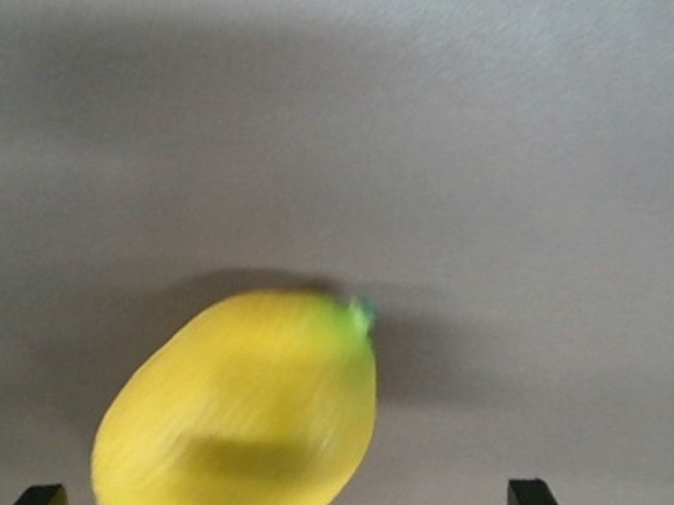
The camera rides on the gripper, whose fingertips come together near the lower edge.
Query: How far is the yellow fruit at pixel 239,431 from the fingertips, broken down into sideways, up-down and forward-back? Give it in centimeters.
Result: Left by 1.2 centimetres, up by 1.2 centimetres, forward by 0.6 centimetres.
